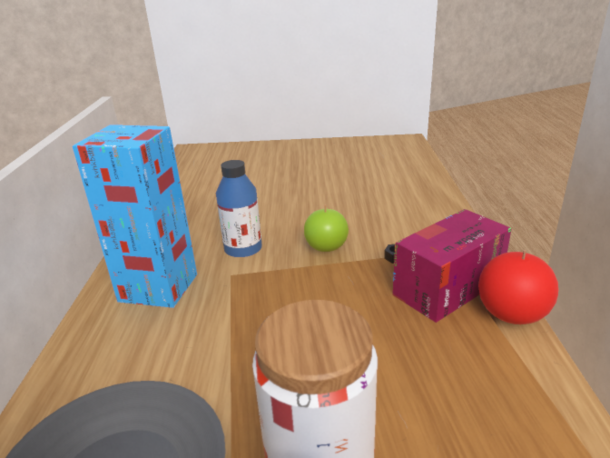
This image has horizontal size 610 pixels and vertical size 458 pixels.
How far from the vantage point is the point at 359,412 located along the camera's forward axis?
29.5 centimetres

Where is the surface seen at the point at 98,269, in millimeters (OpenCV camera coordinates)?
(-273, 53, 658)

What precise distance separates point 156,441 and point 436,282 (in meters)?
0.302

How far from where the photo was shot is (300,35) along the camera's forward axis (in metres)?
0.977

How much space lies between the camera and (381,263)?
0.636 m

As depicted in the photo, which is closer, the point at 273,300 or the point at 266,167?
the point at 273,300

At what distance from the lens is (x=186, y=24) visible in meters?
0.966

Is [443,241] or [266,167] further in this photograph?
[266,167]

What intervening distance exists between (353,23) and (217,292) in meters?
0.635

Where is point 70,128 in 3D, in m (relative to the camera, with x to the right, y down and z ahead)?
(-0.409, -0.175, 0.868)

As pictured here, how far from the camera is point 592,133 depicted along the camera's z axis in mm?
1044

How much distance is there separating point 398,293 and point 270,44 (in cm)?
63.3

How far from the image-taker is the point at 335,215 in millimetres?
646

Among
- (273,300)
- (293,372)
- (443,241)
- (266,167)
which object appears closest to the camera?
(293,372)

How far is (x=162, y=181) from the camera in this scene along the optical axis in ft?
1.747

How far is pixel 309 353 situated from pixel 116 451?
225 mm

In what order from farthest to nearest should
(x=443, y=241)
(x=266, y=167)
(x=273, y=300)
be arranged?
1. (x=266, y=167)
2. (x=273, y=300)
3. (x=443, y=241)

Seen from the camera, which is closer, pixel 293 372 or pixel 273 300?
pixel 293 372

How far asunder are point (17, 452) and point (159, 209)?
0.818ft

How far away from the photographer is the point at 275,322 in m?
0.316

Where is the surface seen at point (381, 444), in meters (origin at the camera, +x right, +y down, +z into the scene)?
(0.063, 0.177, 0.404)

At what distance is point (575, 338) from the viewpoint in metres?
1.151

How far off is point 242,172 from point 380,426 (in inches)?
13.71
